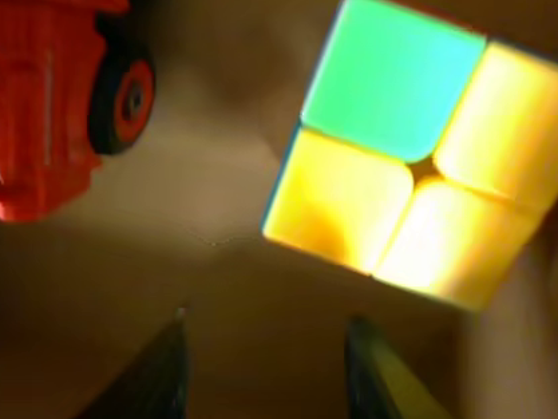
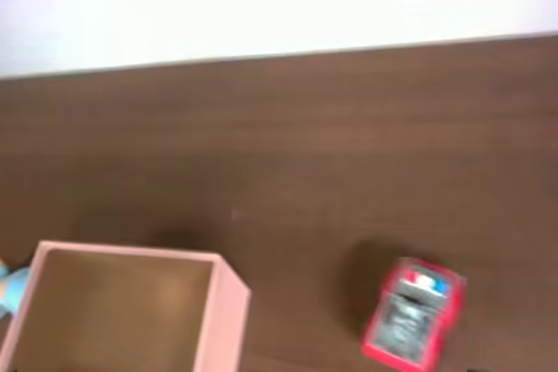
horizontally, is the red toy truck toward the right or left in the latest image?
right
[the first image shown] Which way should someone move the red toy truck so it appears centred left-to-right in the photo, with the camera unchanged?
right
